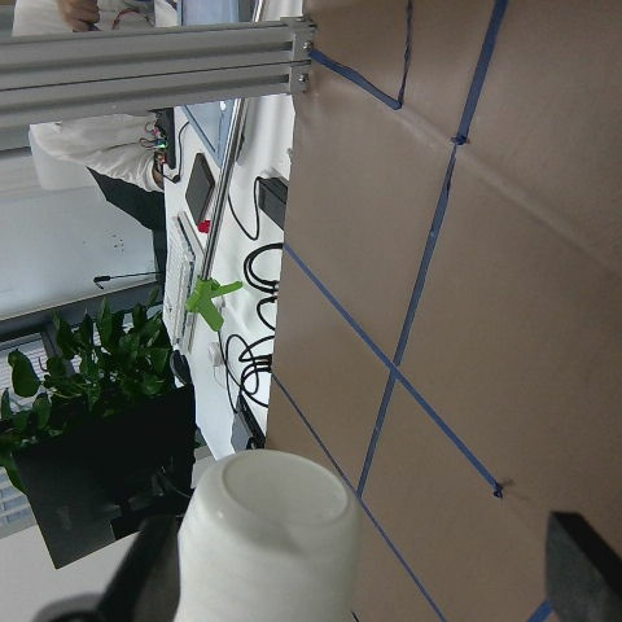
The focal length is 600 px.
fingertips to the white cup, full move in tool frame pls
[centimetres]
Left by 2.5 centimetres, down by 1.2 centimetres and forward by 1.9 centimetres
